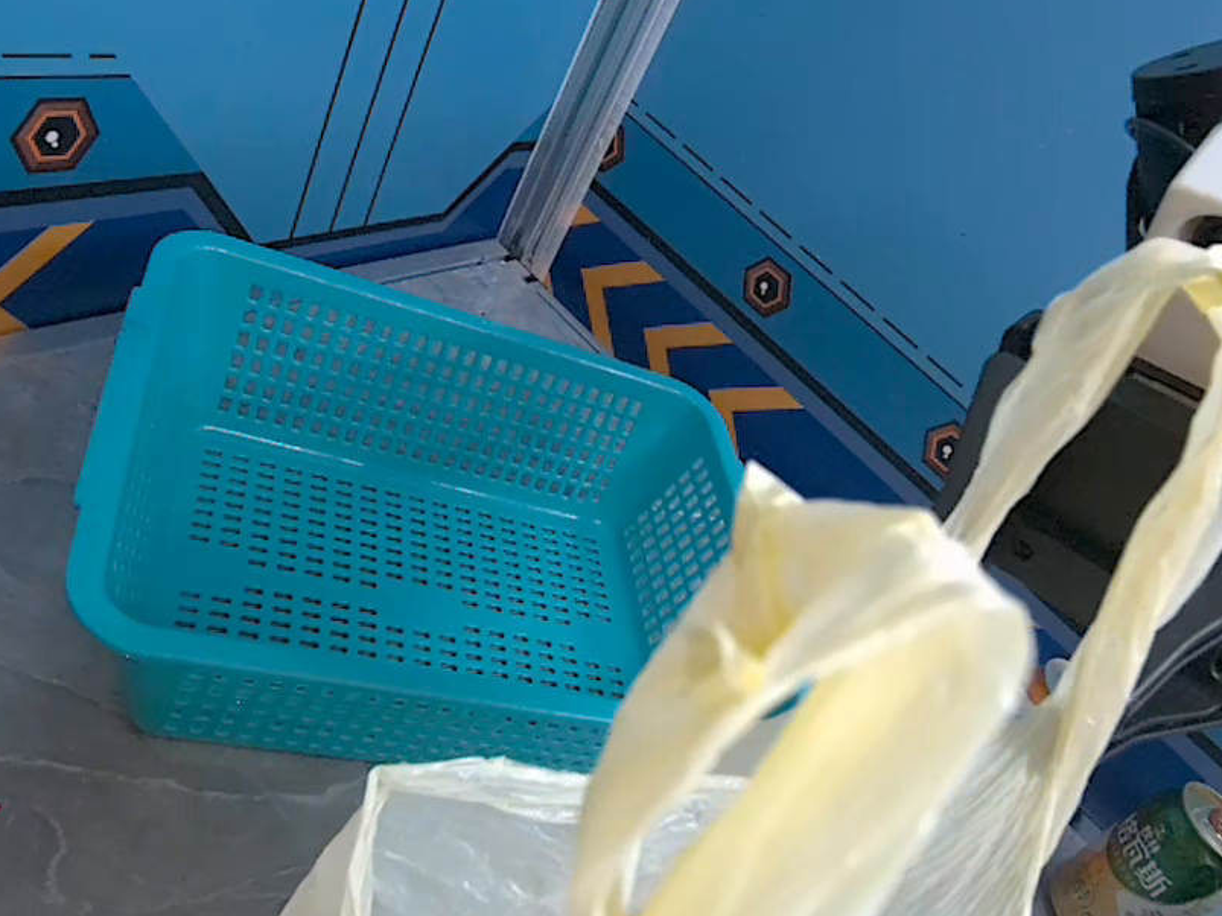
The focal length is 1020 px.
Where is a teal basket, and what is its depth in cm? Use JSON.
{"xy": [404, 521], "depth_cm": 62.5}
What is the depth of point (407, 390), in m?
0.625
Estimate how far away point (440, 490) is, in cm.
65.6
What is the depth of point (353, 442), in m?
0.633
